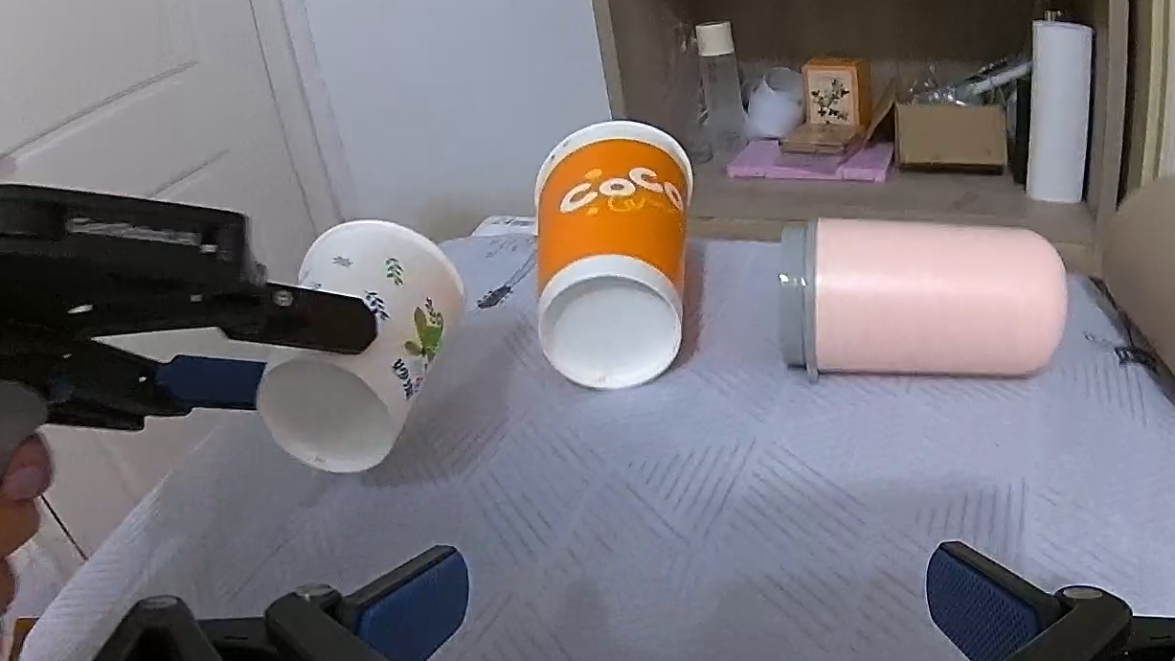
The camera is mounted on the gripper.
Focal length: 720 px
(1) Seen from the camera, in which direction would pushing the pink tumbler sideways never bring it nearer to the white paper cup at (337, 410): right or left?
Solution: right
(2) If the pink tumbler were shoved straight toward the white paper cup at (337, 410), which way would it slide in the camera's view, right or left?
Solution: left
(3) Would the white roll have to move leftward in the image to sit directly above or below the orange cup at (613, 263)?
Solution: yes
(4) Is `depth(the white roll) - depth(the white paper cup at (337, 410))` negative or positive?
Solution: positive
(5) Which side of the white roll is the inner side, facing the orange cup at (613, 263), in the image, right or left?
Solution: left
